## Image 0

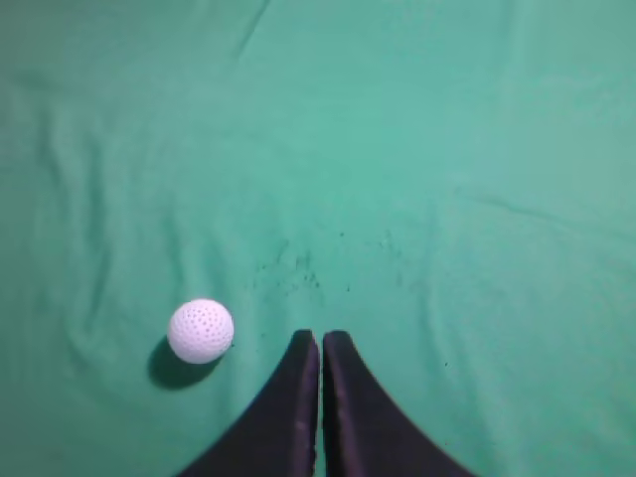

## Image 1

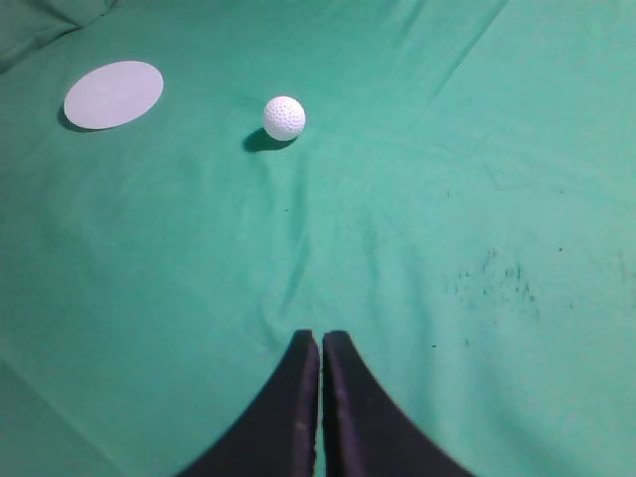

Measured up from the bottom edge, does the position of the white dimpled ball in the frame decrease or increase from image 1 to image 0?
decrease
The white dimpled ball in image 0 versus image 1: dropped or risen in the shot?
dropped
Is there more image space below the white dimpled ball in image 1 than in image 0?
yes
